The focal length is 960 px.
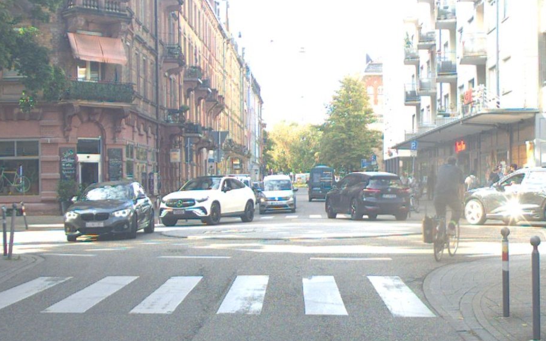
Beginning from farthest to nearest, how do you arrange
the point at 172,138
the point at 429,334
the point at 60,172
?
the point at 172,138, the point at 60,172, the point at 429,334

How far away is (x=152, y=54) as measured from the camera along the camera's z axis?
168 feet

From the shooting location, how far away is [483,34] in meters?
43.8

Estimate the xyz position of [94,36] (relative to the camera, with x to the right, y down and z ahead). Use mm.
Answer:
(-7565, -5404, 41512)

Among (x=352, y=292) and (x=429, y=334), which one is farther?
(x=352, y=292)

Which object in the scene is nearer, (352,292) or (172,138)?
(352,292)

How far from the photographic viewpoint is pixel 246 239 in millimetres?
23012

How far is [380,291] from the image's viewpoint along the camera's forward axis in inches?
507

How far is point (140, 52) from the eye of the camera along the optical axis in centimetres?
4759

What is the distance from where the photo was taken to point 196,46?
65.2m

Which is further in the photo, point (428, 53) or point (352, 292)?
point (428, 53)

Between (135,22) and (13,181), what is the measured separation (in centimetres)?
983

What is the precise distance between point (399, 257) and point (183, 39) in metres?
48.7

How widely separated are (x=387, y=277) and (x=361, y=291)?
1.70 meters

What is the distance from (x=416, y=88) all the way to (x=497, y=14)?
28971mm

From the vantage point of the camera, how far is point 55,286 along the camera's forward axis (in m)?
13.6

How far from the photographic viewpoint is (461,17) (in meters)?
48.3

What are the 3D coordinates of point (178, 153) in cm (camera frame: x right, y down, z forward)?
(-548, -93, 5668)

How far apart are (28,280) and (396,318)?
20.5 ft

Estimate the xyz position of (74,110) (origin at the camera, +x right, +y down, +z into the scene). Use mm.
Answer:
(-8060, -2309, 39908)

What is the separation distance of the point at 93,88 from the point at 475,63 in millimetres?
17024

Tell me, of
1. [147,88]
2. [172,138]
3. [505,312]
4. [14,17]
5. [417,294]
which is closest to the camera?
[505,312]

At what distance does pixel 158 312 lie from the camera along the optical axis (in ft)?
36.1
